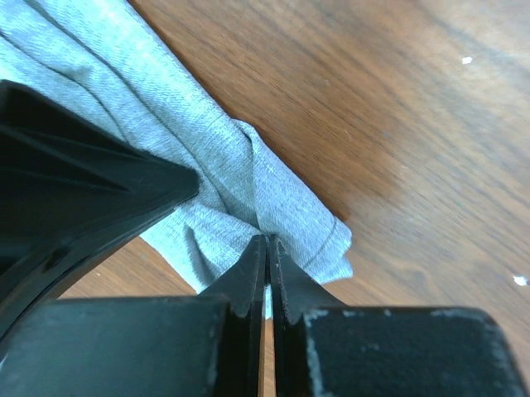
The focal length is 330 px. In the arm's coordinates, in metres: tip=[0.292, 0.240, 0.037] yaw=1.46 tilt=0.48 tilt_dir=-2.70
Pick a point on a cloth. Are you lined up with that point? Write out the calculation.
Cloth: pixel (91, 54)
Where the gripper would land: (281, 216)
Offset right in the picture ≈ -0.089 m
Offset up in the picture ≈ 0.078 m
Picture right, in the arm's axes = (cos(yaw), sin(yaw)) = (cos(1.46), sin(1.46)) = (0.111, 0.994)
Picture up, in the arm's axes = (-sin(yaw), cos(yaw)) = (-0.994, 0.111)
Move = offset right · picture right + offset up · picture up = -0.089 · (0.111, 0.994) + 0.078 · (-0.994, 0.111) = (-0.087, -0.080) m
Goal = tip + move = (0.292, 0.240) + (-0.087, -0.080) = (0.205, 0.160) m
Distance to move = √((-0.087)² + (-0.080)²) = 0.118 m
Lined up (within 0.02 m)? 0.118 ≥ 0.02, so no
